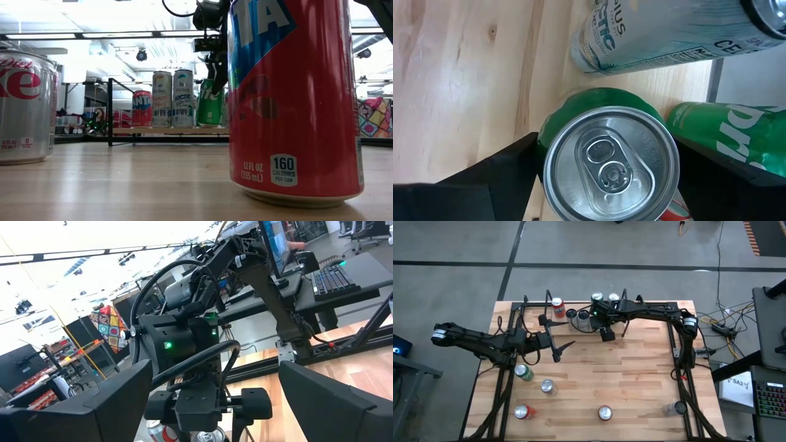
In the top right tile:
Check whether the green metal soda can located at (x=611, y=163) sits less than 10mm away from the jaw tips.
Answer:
No
